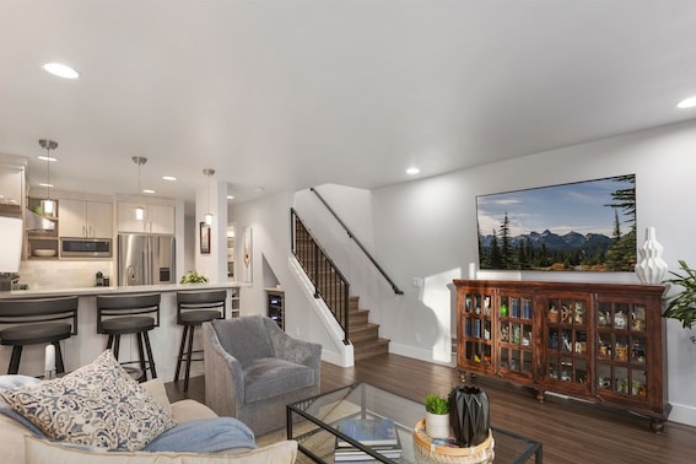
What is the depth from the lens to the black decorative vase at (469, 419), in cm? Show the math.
Edges: (467, 385), (470, 447)
Physical span across the view ≈ 29.9 cm
Span in the image = √((470 - 467)² + (447 - 385)²) = 62 px
Focal length ≈ 360 px
Distance from the camera = focal length · physical span / span in the image = 360 · 29.9 / 62 = 173.6 cm
